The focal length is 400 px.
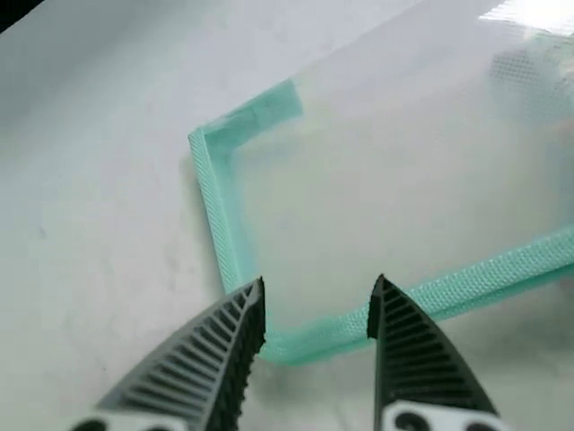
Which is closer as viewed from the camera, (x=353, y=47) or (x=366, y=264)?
(x=366, y=264)

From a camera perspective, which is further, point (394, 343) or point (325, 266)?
point (325, 266)

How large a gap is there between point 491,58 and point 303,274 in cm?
14.9

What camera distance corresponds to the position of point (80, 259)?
0.24m

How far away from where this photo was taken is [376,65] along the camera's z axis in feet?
0.76

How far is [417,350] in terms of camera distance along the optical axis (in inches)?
3.83

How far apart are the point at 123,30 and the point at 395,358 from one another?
0.31 metres

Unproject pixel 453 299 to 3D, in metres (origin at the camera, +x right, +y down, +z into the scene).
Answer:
(0.064, 0.032, 0.155)

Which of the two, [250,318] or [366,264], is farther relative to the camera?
[366,264]

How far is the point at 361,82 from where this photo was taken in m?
0.23

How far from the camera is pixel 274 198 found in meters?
0.22

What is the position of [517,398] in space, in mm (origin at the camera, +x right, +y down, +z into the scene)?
(90, 71, 158)

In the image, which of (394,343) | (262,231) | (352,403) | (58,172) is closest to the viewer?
(394,343)

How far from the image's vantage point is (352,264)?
19.5 centimetres

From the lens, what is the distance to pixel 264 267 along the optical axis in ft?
0.68

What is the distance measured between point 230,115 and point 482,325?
0.17m

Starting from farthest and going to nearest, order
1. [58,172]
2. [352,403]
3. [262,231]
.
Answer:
[58,172] → [262,231] → [352,403]

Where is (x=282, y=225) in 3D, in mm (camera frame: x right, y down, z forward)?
(-2, 6, 212)

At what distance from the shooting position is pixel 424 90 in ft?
0.71

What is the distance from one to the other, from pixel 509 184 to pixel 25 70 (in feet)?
1.15

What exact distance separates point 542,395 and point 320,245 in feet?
0.36

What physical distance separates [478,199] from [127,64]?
0.25 m

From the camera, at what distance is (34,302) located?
0.24 metres
